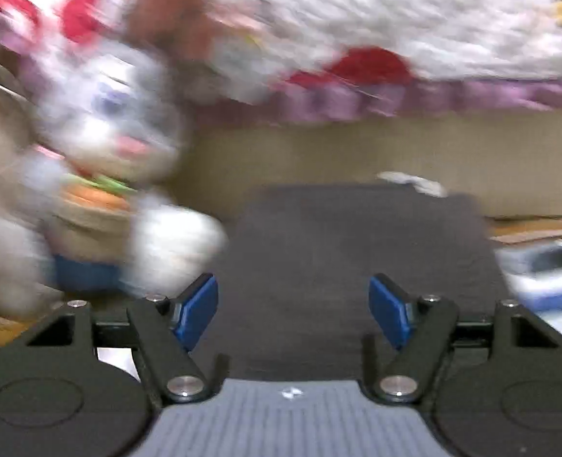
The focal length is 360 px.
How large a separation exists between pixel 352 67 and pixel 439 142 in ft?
0.51

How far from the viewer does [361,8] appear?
0.40 metres

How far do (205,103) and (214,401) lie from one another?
0.57 metres

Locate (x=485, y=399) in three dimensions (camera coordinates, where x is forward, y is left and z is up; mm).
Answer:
(56, -38, -33)

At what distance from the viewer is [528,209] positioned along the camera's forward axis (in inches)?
17.08

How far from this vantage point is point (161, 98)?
0.49 metres

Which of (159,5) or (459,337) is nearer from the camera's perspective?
(459,337)

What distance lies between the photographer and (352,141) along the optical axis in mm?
506

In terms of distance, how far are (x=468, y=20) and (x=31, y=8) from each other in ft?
2.46

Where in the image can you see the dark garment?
(358, 265)

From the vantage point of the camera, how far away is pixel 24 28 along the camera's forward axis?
0.49 m

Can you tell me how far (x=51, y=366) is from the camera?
64 millimetres

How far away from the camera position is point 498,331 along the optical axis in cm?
7.7

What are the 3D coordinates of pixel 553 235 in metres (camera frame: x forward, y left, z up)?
(0.405, -0.377, -0.013)

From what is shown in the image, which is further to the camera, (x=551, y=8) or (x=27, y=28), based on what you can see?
(x=27, y=28)

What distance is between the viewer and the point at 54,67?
21.11 inches

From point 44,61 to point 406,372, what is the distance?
74.7 centimetres

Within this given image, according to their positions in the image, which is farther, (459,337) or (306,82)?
(306,82)
